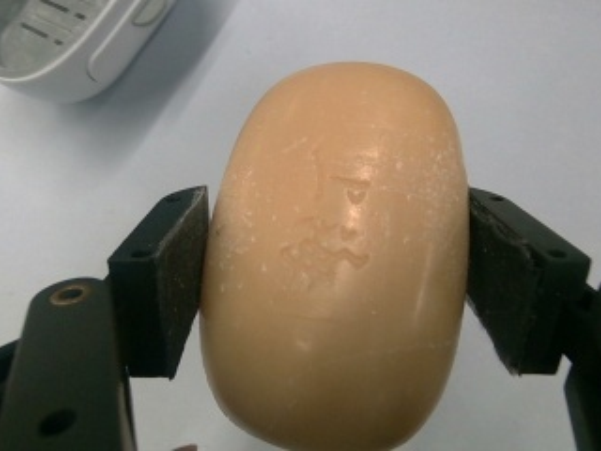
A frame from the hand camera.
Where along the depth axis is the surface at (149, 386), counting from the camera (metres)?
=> Around 0.196 m.
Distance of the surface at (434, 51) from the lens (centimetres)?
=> It's 21.5 cm away.
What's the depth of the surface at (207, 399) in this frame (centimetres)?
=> Estimated at 19.3 cm.
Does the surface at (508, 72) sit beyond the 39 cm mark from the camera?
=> no
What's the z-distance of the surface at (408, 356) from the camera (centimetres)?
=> Looks like 7.8 cm.
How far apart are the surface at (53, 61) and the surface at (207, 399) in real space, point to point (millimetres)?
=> About 165 mm.
